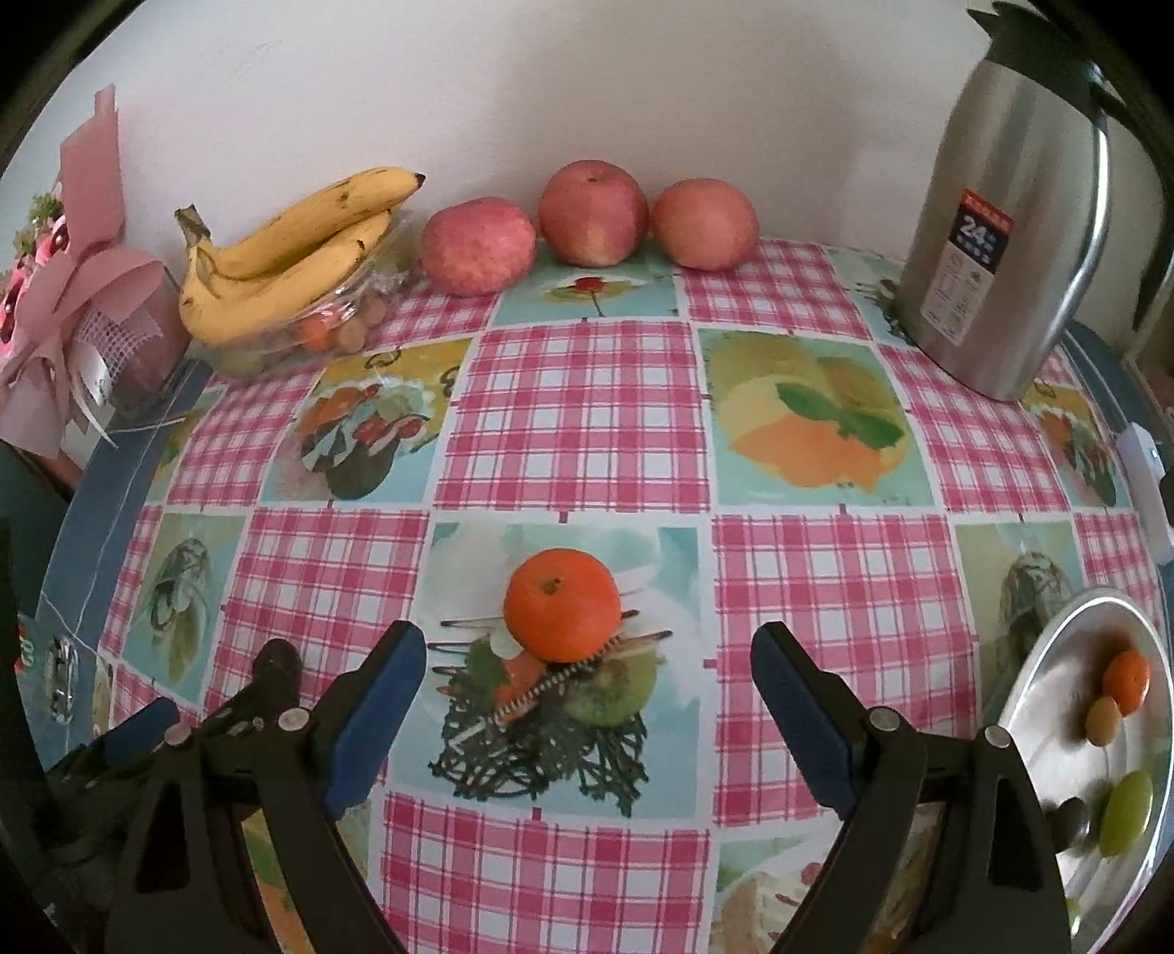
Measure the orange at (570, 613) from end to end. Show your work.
Actual span ≈ 3.8 cm
Edge pixels: (521, 564), (602, 645)
Span in pixels = √((602 − 521)² + (645 − 564)²) = 115 px
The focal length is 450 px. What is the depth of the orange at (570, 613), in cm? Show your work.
Depth = focal length × actual span / span in pixels = 450 × 3.8 / 115 = 14.9 cm
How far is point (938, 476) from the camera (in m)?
0.177
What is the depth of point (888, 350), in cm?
22.4
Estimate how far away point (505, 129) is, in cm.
23.9
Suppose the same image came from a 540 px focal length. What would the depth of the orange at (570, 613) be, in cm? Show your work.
Depth = focal length × actual span / span in pixels = 540 × 3.8 / 115 = 17.8 cm
